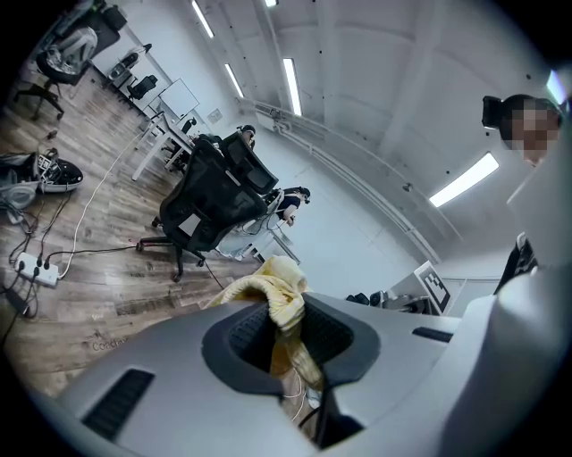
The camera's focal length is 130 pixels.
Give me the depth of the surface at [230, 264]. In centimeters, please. 173.9 centimeters
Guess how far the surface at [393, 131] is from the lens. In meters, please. 1.857 meters
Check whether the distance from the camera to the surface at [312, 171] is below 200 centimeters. no
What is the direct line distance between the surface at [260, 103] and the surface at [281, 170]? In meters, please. 2.284 meters
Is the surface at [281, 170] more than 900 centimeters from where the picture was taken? no
